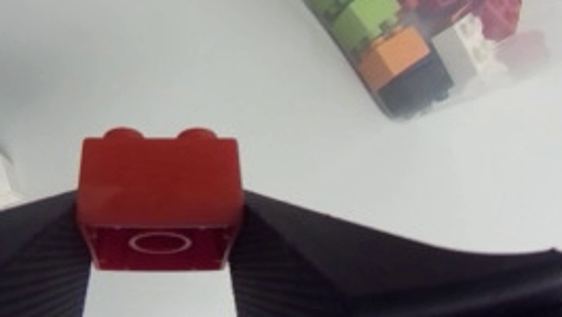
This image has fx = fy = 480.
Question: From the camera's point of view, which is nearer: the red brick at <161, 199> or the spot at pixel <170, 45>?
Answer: the red brick at <161, 199>

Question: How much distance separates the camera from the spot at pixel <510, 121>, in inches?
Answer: approx. 12.9 in

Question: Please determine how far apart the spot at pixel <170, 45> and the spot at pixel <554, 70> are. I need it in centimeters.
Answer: approx. 31.6 cm

